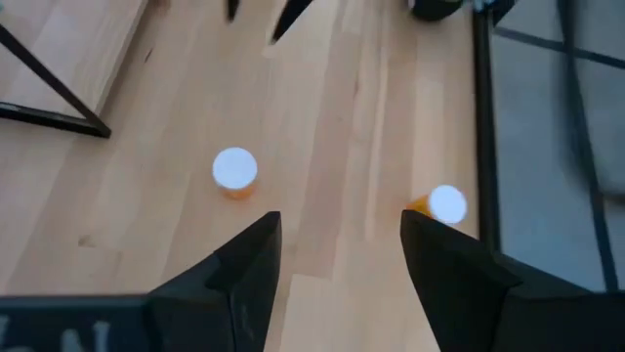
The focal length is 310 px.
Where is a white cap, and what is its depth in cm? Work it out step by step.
Position in the image: (235, 167)
Opposite edges: (213, 169), (257, 169)
Span in the image = 257 - 213 = 44 px
True span: about 4.5 cm
Depth = focal length * true span / span in the image = 310 * 4.5 / 44 = 31.7 cm
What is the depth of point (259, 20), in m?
0.47
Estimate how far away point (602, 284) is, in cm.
145.9
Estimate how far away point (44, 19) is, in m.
0.36
